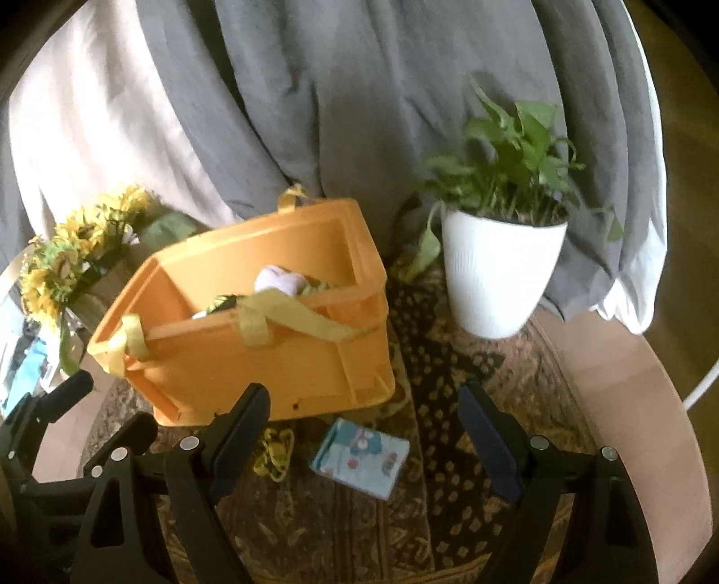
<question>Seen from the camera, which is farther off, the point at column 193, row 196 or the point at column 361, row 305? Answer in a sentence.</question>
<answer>The more distant is the point at column 193, row 196.</answer>
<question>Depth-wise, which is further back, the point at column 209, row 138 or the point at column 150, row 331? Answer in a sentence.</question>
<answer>The point at column 209, row 138 is further away.</answer>
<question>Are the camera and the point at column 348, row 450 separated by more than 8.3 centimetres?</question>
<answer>Yep.</answer>
